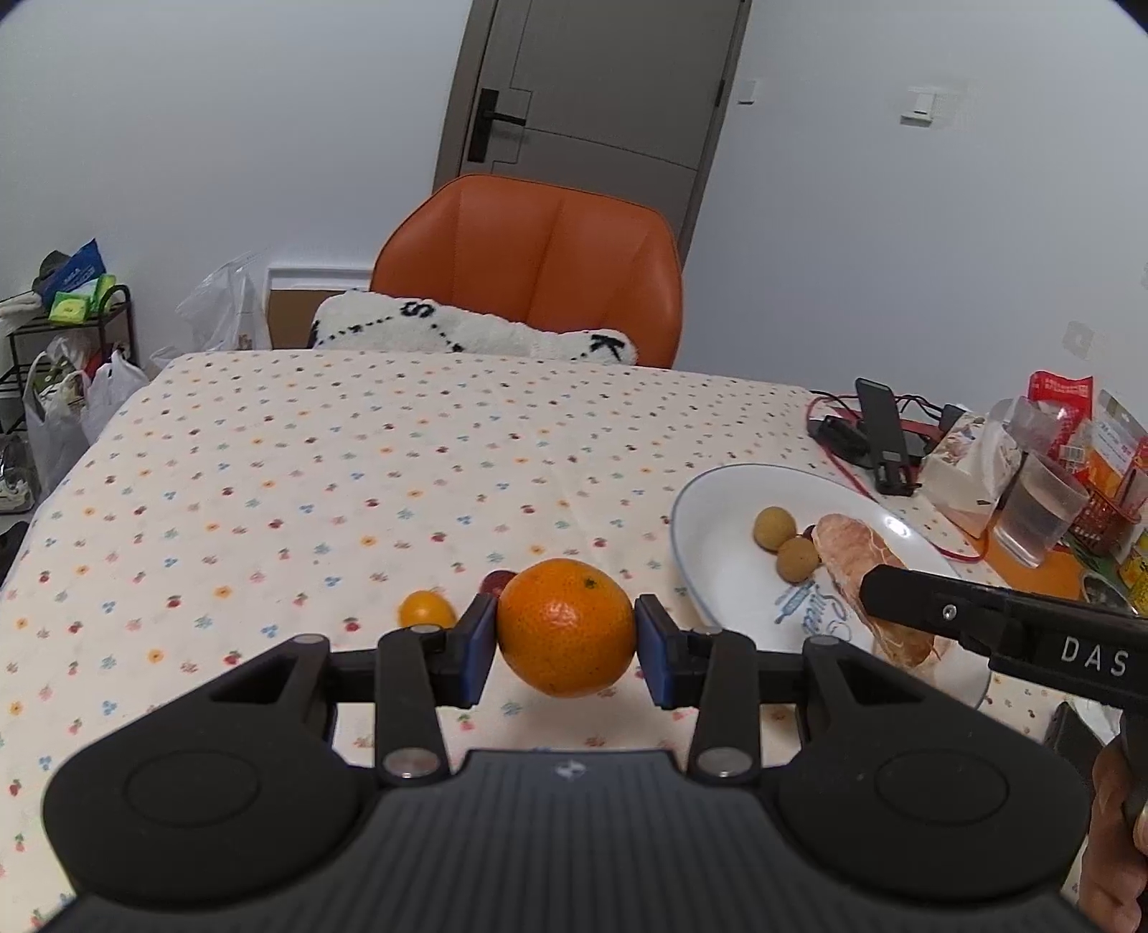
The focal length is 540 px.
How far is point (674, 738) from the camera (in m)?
0.200
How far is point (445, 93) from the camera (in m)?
1.244
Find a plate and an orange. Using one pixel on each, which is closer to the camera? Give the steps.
Plate: pixel (731, 578), depth ≈ 28.5 cm
Orange: pixel (567, 636), depth ≈ 13.2 cm
Comparison: 13.2 < 28.5
Closer to the camera: orange
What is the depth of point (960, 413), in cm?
63.3
